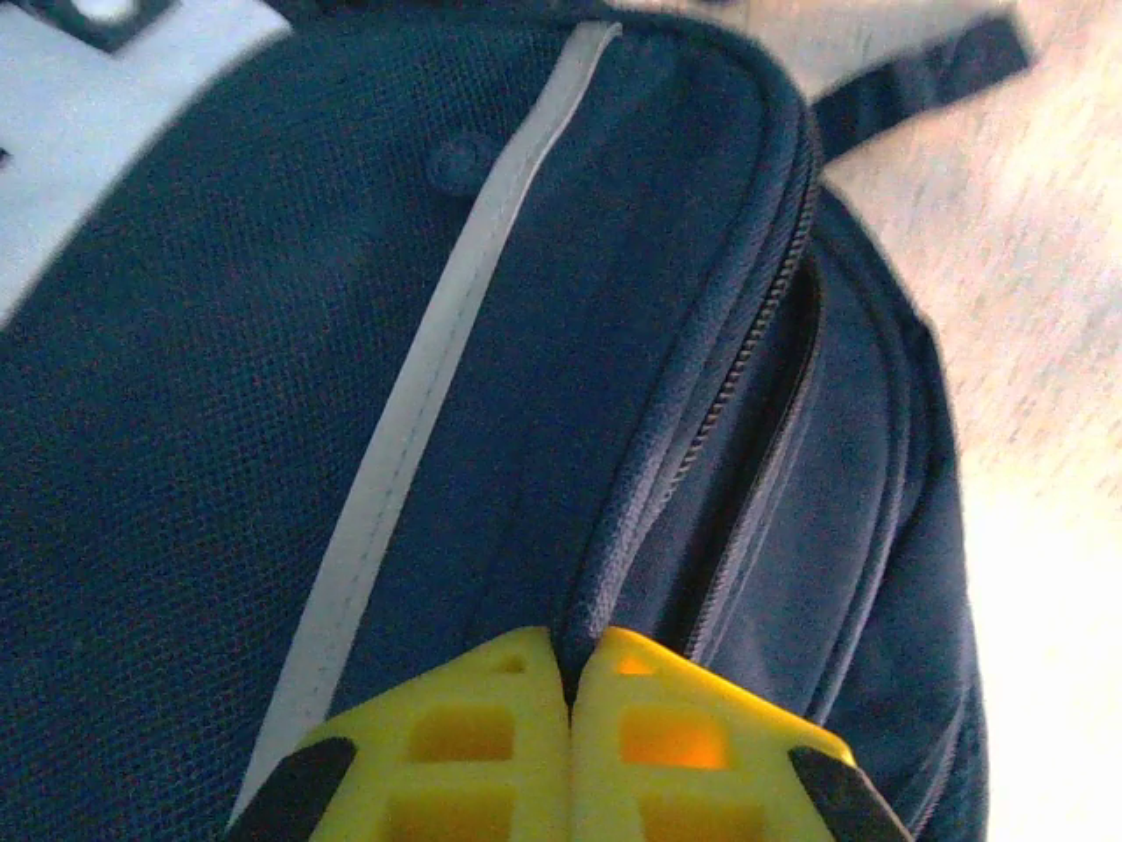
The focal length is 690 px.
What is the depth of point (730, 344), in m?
0.098
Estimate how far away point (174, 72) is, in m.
0.173
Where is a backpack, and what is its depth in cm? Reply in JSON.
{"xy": [484, 323], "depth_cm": 12.8}
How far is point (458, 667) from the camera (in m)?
0.078
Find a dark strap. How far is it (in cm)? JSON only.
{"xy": [949, 71], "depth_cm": 24.5}
